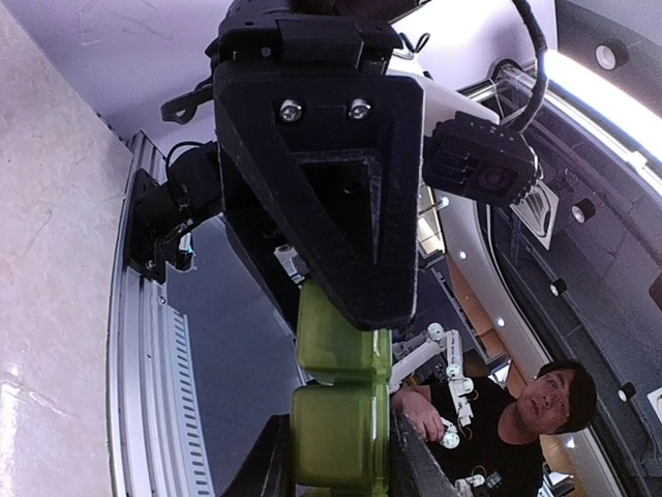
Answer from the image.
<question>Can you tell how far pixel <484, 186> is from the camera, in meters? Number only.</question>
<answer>0.158</answer>
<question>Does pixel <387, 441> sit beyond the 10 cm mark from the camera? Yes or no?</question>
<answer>no</answer>
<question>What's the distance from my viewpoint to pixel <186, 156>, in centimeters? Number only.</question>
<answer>42.4</answer>
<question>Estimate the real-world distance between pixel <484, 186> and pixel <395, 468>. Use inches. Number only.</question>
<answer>5.1</answer>
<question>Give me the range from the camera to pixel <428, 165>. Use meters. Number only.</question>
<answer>0.153</answer>
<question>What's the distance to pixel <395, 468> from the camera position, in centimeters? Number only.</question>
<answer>6.9</answer>
